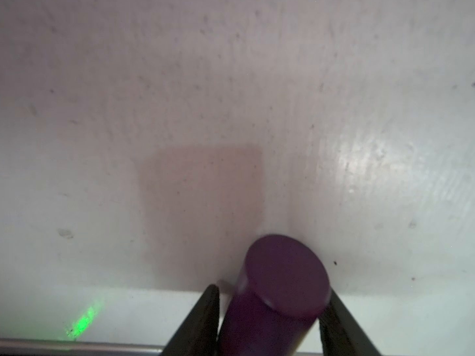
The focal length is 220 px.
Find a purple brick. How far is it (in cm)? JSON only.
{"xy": [285, 273], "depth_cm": 7.7}
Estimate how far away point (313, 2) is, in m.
0.055
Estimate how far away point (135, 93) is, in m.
0.065
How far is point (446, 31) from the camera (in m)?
0.057
